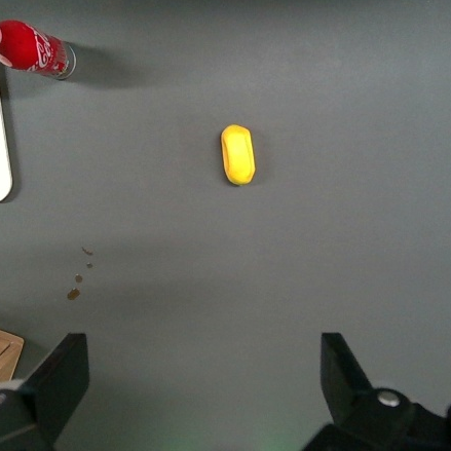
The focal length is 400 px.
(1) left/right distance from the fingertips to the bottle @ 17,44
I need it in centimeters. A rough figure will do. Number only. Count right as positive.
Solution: -21
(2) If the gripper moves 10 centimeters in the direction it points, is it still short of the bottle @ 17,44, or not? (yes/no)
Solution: yes
